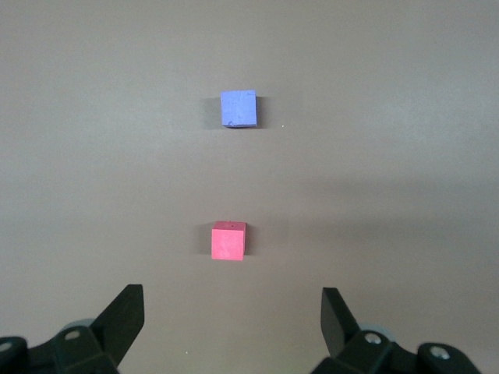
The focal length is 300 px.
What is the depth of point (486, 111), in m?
0.574
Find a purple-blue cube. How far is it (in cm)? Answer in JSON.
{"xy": [238, 108], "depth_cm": 53.1}
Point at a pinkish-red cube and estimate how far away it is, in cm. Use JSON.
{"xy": [228, 240], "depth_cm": 56.6}
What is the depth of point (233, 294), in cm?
64.1
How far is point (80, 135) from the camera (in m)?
0.601
